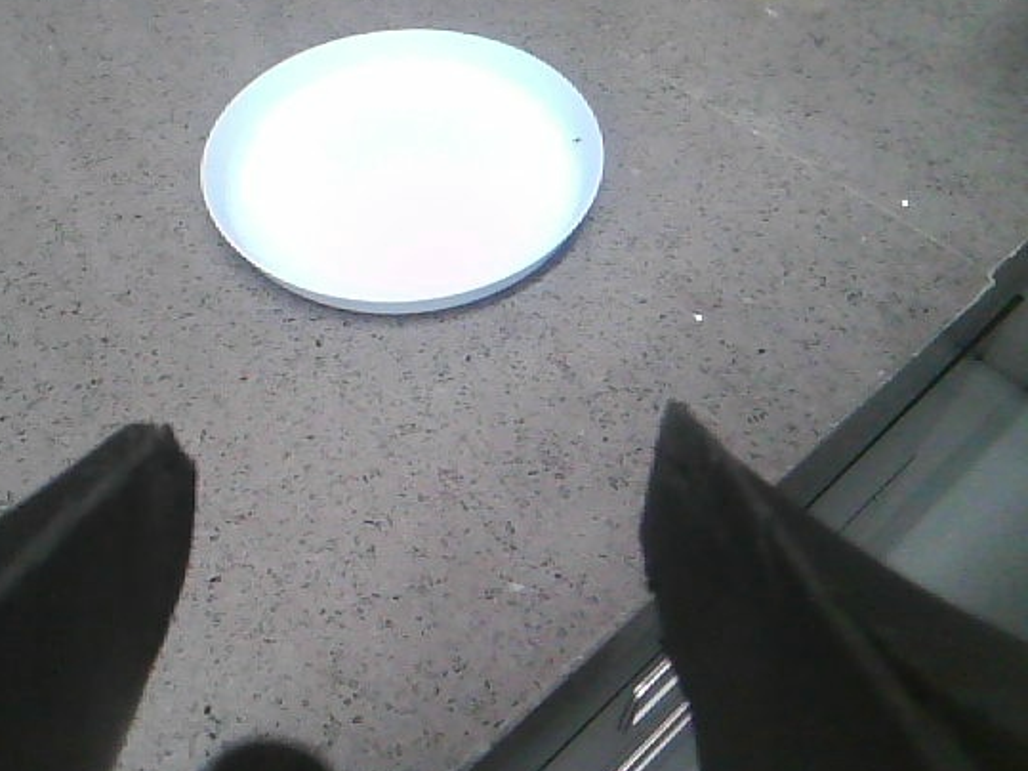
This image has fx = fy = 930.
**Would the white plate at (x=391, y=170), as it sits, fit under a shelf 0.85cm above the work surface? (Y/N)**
N

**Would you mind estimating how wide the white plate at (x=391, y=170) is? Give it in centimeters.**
18.1cm

